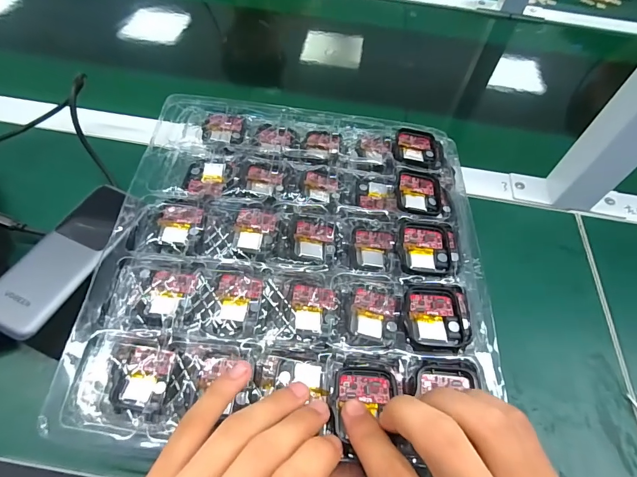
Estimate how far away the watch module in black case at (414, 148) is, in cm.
33.8
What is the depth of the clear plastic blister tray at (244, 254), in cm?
28.5
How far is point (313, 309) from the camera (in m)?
0.25
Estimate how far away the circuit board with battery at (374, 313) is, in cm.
25.7
